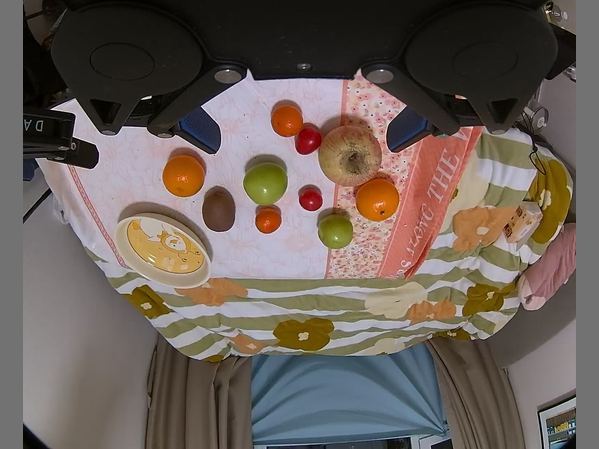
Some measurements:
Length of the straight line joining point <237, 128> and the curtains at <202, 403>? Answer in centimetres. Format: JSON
{"value_cm": 137.8}
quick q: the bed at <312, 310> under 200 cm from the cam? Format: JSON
{"value": true}
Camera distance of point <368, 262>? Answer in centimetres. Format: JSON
{"value_cm": 48.2}
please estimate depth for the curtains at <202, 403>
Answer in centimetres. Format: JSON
{"value_cm": 97.7}
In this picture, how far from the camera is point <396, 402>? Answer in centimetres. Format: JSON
{"value_cm": 114.9}
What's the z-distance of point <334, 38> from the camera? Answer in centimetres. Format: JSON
{"value_cm": 4.8}
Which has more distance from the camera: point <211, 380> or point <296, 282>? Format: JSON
{"value": "point <211, 380>"}
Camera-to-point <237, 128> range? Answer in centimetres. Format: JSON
{"value_cm": 30.4}
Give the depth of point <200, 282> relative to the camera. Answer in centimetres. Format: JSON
{"value_cm": 45.8}
